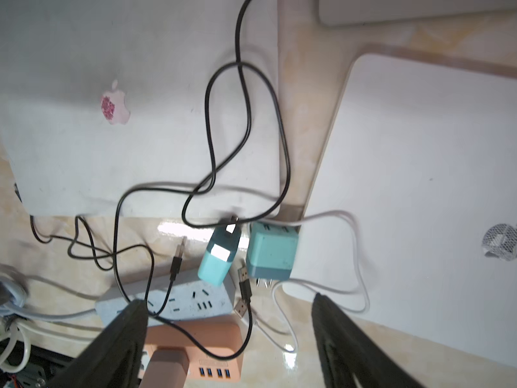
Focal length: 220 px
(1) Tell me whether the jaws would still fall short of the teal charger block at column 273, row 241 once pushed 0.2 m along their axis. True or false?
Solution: false
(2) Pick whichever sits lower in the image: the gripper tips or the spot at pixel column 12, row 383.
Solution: the spot at pixel column 12, row 383
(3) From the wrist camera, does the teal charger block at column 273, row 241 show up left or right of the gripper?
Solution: right
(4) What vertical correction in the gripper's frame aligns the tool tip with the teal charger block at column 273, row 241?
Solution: down by 0.040 m
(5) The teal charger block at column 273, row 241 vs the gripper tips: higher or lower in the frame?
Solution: higher
